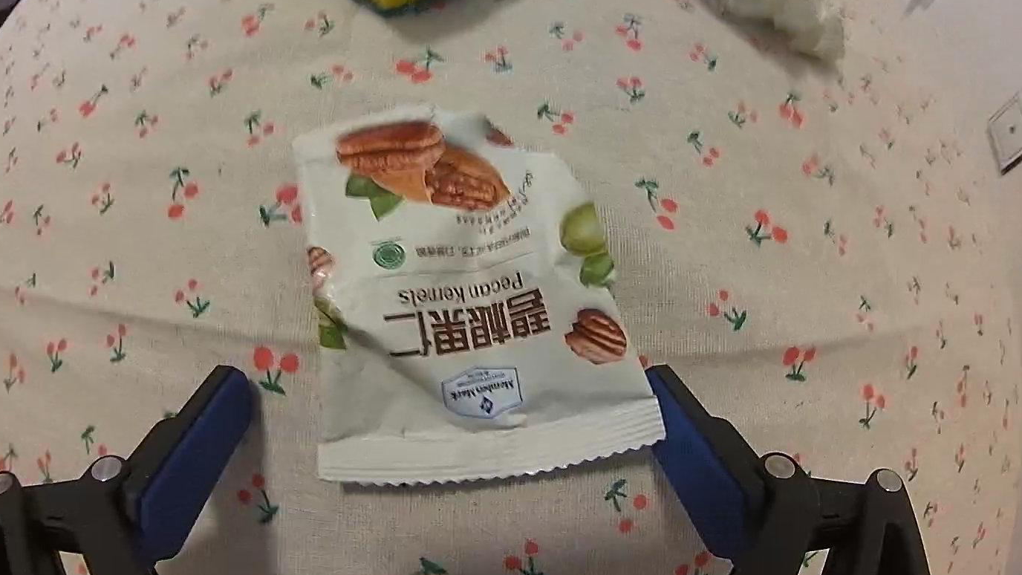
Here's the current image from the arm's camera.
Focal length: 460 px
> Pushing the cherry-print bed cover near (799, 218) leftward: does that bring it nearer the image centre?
yes
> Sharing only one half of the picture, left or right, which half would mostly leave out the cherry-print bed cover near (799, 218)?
left
